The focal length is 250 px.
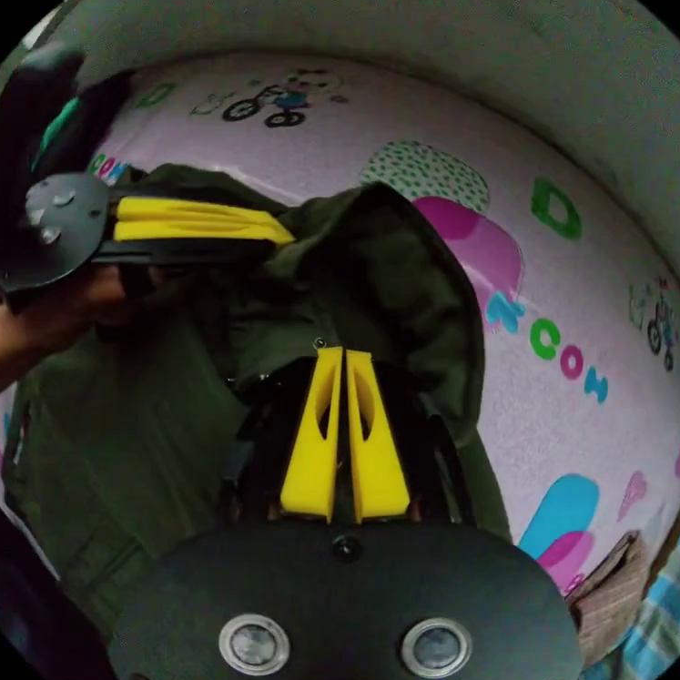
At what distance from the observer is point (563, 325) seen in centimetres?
16.6

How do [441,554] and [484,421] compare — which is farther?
[484,421]

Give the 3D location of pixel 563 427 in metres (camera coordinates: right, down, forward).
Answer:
(0.188, 0.072, 0.155)

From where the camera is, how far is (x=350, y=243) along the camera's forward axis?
0.145m

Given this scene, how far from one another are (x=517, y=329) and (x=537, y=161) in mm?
213

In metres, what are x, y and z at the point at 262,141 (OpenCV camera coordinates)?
(-0.074, -0.188, 0.193)

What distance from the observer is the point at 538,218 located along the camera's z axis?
0.588 feet

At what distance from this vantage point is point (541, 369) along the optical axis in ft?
0.530

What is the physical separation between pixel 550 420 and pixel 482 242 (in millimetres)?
154

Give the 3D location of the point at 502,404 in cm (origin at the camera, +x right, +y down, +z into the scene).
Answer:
(11.8, 4.7, 15.9)

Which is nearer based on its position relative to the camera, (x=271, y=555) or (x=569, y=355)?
(x=271, y=555)

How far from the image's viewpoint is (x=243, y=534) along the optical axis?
0.043m

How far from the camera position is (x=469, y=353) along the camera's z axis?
0.124 meters

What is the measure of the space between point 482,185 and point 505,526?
281mm

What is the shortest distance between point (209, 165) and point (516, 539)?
1.436 feet

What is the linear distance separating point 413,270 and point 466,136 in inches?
7.86

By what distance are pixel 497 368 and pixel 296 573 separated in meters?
0.179

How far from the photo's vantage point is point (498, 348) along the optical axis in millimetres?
165

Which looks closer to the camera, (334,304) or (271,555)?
(271,555)

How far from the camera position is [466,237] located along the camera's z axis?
176 mm

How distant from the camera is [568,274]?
17.2 centimetres
